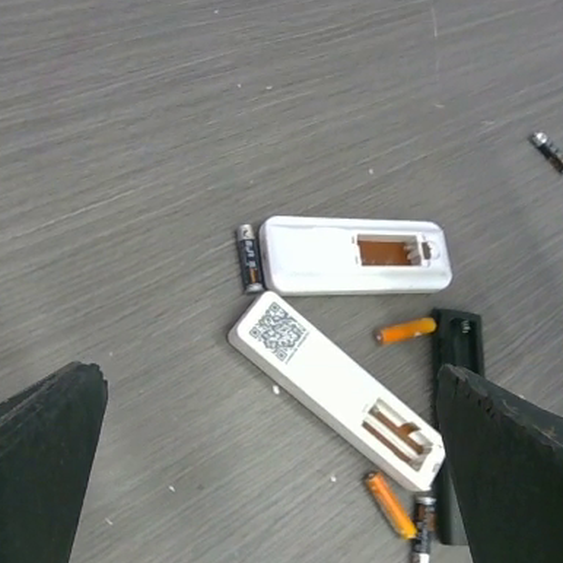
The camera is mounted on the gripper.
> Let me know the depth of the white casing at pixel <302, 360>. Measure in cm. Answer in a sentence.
In camera coordinates, the white casing at pixel <302, 360> has a depth of 32.3 centimetres.
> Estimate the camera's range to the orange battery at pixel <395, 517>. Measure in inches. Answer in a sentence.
The range from the camera to the orange battery at pixel <395, 517> is 13.1 inches.
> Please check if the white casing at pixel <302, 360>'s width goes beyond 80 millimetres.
nope
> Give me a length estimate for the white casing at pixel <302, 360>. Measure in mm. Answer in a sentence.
In the real world, the longest dimension of the white casing at pixel <302, 360> is about 147 millimetres.
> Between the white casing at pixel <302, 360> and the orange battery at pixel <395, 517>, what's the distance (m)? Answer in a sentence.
The Euclidean distance from the white casing at pixel <302, 360> to the orange battery at pixel <395, 517> measures 0.108 metres.
